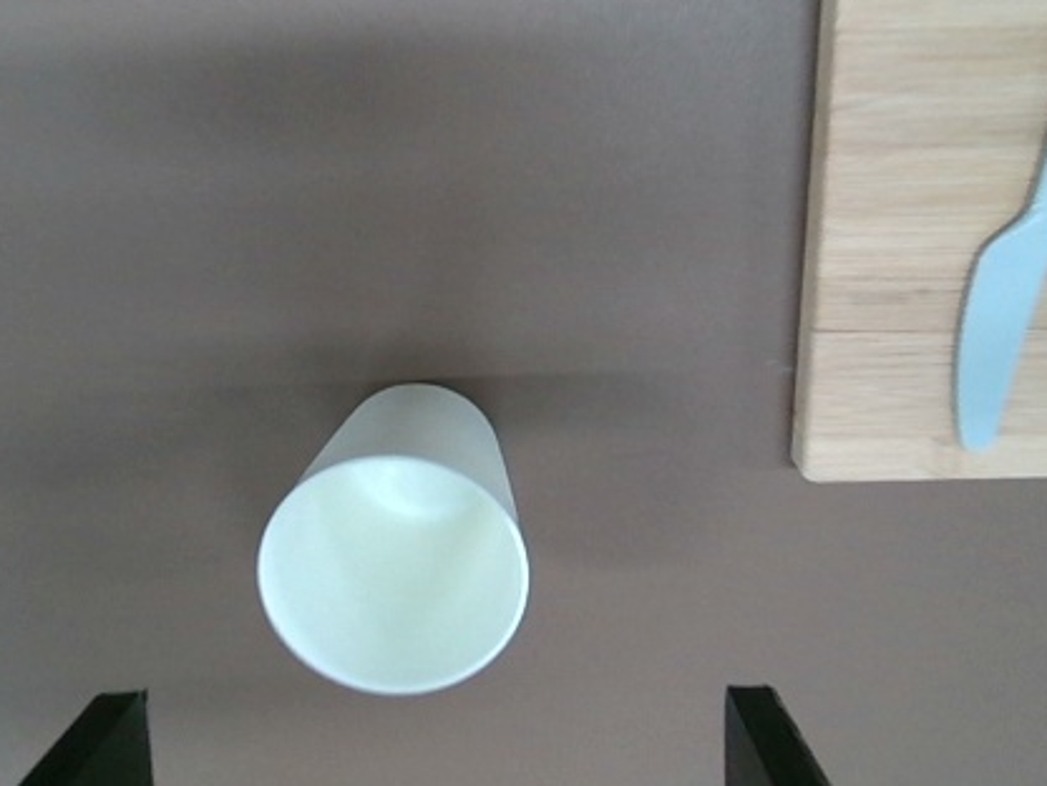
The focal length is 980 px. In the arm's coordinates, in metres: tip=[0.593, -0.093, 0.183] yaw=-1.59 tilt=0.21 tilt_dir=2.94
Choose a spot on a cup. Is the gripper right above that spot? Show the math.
Cup: pixel (391, 573)
Spot straight below the gripper: (483, 357)
Gap right in the picture: about -0.029 m
Gap up in the picture: about -0.060 m
Picture right, in the arm's axes = (cos(yaw), sin(yaw)) = (cos(-1.59), sin(-1.59)) = (-0.019, -1.000)
Picture up, in the arm's axes = (-sin(yaw), cos(yaw)) = (1.000, -0.019)
Move = gap right * picture right + gap up * picture up = -0.029 * (-0.019, -1.000) + (-0.060) * (1.000, -0.019) = (-0.059, 0.030) m
Target = tip + move = (0.593, -0.093) + (-0.059, 0.030) = (0.534, -0.063) m
Length of the move = sqrt((-0.059)^2 + 0.030^2) = 0.066 m
Lined up (within 0.02 m)? 0.066 >= 0.02, so no
